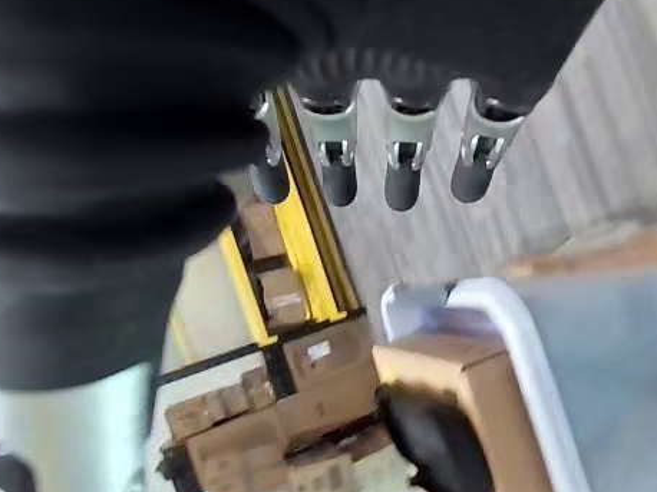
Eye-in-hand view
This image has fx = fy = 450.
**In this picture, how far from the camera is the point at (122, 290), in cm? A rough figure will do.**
7 cm

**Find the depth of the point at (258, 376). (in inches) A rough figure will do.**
83 in

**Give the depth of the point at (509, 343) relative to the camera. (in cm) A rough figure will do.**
46 cm

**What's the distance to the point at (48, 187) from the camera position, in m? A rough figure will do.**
0.05 m

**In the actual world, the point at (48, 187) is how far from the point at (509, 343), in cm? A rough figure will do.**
47 cm

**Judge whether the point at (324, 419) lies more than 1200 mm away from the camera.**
yep

